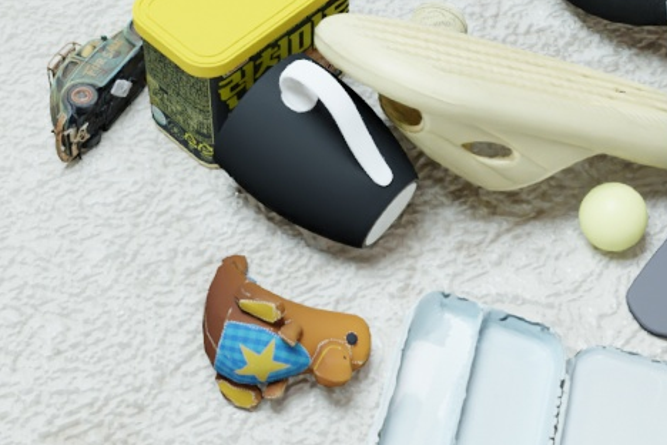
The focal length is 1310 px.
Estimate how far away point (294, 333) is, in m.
0.677
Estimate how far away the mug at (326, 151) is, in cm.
73.9
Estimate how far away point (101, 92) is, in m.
0.780
